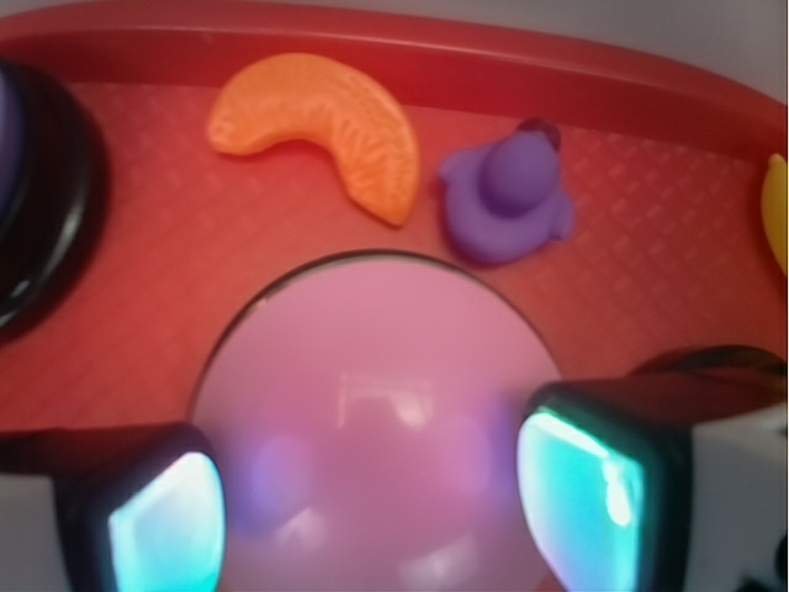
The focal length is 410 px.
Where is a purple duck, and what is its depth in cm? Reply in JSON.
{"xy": [506, 199], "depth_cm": 9.3}
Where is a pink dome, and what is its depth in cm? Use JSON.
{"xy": [384, 371], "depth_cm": 7.5}
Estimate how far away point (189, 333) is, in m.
0.105
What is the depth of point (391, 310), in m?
0.077
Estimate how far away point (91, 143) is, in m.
0.105
